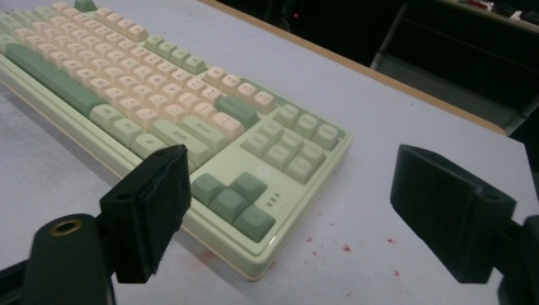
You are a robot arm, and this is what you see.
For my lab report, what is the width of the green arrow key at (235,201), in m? 0.016 m.
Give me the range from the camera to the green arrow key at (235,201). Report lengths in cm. 16.9 cm.
